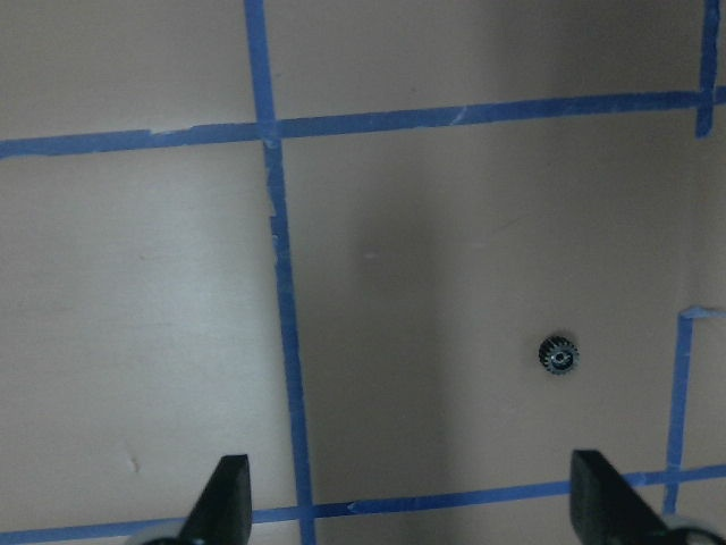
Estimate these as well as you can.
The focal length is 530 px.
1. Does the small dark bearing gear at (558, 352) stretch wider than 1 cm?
Yes.
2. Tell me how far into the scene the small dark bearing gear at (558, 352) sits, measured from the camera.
Its depth is about 31.7 cm.
